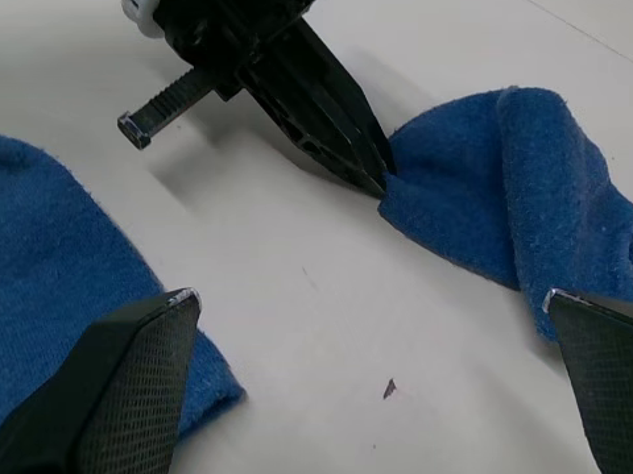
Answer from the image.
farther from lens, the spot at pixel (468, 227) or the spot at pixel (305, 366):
the spot at pixel (468, 227)
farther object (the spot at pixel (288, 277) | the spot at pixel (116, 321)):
the spot at pixel (288, 277)
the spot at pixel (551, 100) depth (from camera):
18 cm
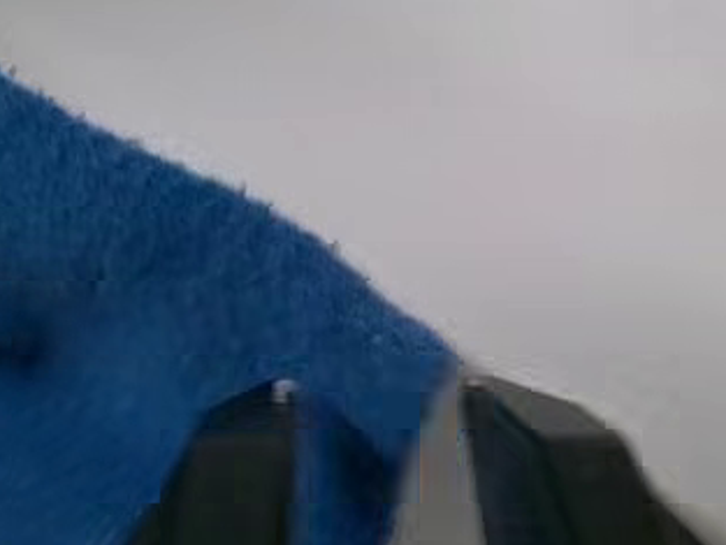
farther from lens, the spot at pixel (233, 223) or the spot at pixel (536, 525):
the spot at pixel (233, 223)
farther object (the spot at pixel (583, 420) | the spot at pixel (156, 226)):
the spot at pixel (156, 226)
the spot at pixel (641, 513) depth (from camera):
7 cm
